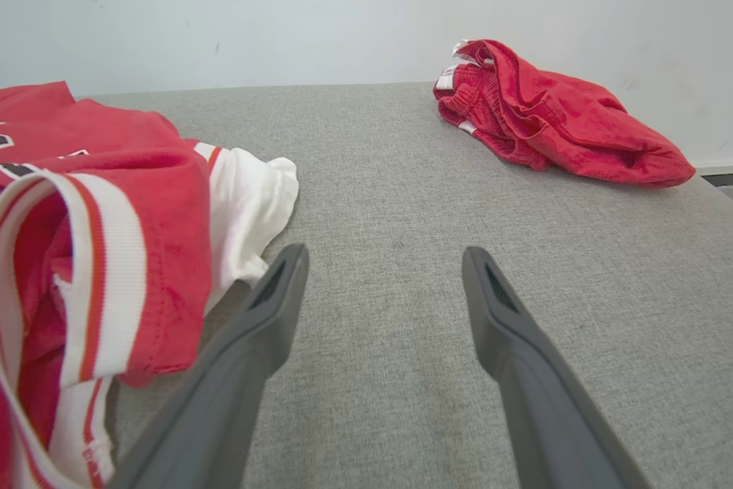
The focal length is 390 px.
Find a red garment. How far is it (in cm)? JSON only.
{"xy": [545, 116], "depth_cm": 26.4}
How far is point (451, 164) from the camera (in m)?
0.28
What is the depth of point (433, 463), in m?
0.14
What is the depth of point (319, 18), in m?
0.58
